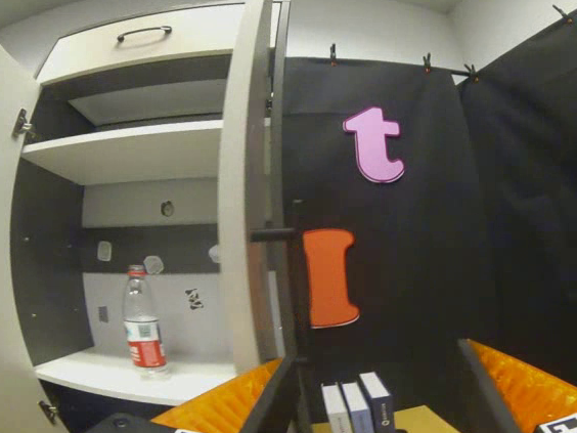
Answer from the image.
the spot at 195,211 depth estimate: 65.6 cm
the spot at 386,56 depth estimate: 152.1 cm
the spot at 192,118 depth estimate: 65.4 cm
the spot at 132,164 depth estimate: 54.7 cm
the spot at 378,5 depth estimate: 165.5 cm
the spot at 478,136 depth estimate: 89.8 cm
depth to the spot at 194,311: 62.4 cm
